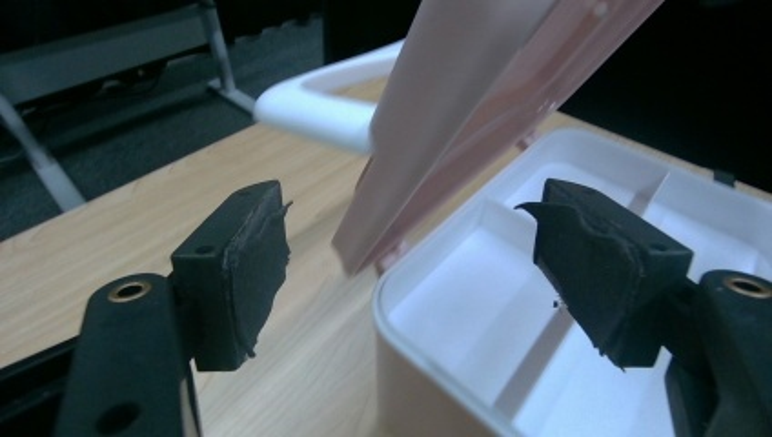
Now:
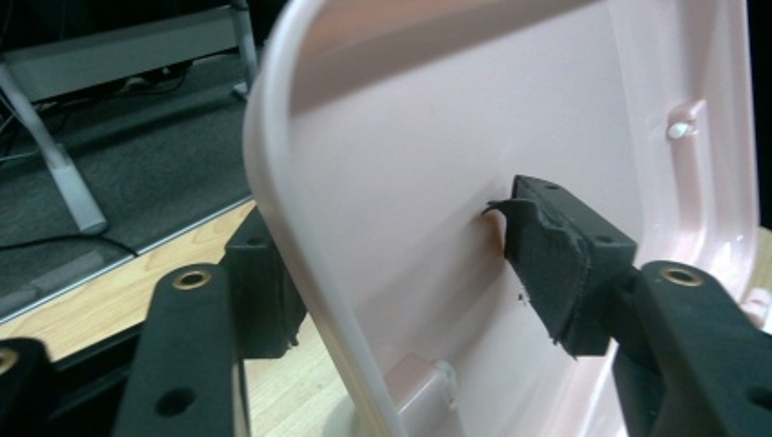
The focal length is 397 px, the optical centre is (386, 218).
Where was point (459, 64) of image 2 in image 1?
out of view
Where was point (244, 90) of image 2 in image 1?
[218, 85]
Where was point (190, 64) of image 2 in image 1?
[164, 65]
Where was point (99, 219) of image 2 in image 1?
hidden
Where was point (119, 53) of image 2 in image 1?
[93, 55]
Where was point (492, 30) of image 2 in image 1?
out of view
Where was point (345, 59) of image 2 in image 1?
out of view
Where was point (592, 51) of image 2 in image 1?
out of view
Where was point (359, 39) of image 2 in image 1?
out of view
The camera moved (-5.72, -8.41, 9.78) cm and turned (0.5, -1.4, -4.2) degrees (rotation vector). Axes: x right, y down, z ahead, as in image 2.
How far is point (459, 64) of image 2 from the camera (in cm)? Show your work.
In image 1: out of view, so can't triangulate
Depth: about 12.4 cm
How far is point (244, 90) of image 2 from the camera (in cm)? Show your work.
In image 1: (218, 85)
Lens distortion: small
Without the rotation = (218, 85) rotated by (-0.5, 1.4, 4.2) degrees = (240, 79)
Disparity in y = 79 - 90 = -11 px
Pixels from centre = 79 - 218 = -139 px
Depth = (focal length * move down - pixels from centre * move ahead) / disparity = (397 * (-8.41) - (-139) * 9.78) / (-11) = (-3338.77 - (-1359.42)) / (-11) = -1979.35 / (-11) = 179.9 cm
